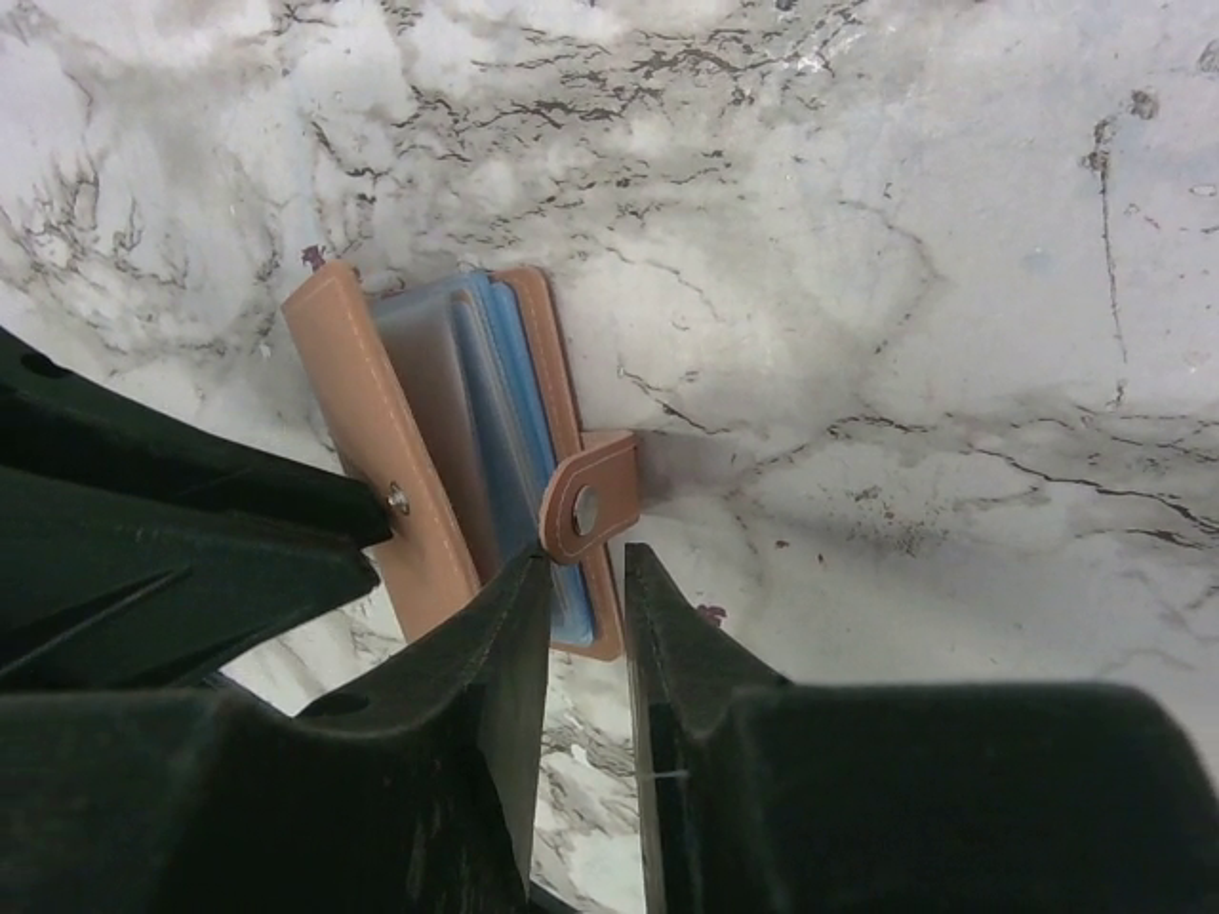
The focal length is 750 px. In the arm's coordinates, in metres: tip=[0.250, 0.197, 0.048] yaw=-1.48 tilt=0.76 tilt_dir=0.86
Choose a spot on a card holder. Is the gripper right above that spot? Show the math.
Card holder: pixel (442, 381)
Spot straight below the gripper: (672, 502)
Gap right in the image: about -0.053 m
Gap up in the image: about 0.027 m
Image right, in the arm's axes = (cos(yaw), sin(yaw)) = (cos(-1.48), sin(-1.48)) = (0.091, -0.996)
Image up, in the arm's axes = (-sin(yaw), cos(yaw)) = (0.996, 0.091)
Move = gap right * image right + gap up * image up = -0.053 * (0.091, -0.996) + 0.027 * (0.996, 0.091) = (0.022, 0.055) m
Goal = tip + move = (0.250, 0.197) + (0.022, 0.055) = (0.272, 0.252) m
Distance to move = sqrt(0.022^2 + 0.055^2) = 0.059 m
Lined up (within 0.02 m)? 0.059 >= 0.02, so no
